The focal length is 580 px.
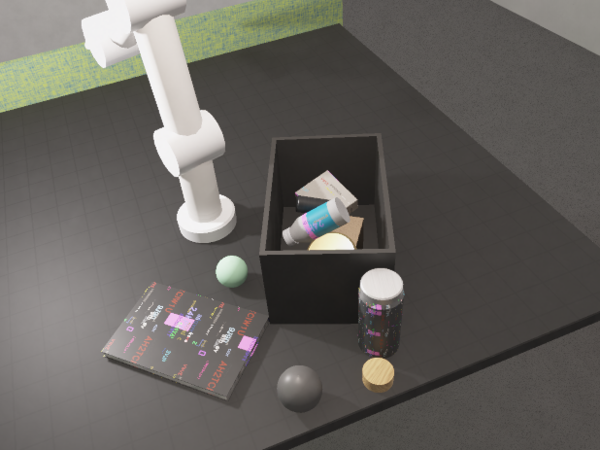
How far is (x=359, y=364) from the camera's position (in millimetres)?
908

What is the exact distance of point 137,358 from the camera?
0.922 m

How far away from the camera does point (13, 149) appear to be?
1407 millimetres

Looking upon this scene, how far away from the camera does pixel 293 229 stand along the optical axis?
940 millimetres

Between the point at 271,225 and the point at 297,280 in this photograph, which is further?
the point at 271,225

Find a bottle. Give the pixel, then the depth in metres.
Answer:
(316, 223), 0.918 metres

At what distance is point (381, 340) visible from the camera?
0.874 meters

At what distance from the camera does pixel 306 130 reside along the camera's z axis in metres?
1.380

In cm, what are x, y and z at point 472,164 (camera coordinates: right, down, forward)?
(36.6, -12.8, 124.7)

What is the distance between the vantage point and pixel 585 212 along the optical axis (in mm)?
2376

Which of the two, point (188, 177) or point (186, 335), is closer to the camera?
point (186, 335)

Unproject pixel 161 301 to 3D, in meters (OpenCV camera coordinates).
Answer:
(-0.243, 0.135, 1.004)

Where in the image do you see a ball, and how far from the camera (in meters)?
(231, 271), 0.999 meters

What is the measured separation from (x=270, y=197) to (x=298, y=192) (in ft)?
0.276

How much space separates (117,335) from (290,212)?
41.5 cm

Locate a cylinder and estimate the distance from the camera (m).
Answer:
[378, 374], 0.869 m

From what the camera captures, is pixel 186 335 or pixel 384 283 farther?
pixel 186 335

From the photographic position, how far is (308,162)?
1.102 metres

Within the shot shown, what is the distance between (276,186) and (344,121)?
420mm

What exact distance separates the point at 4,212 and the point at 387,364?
0.887 m
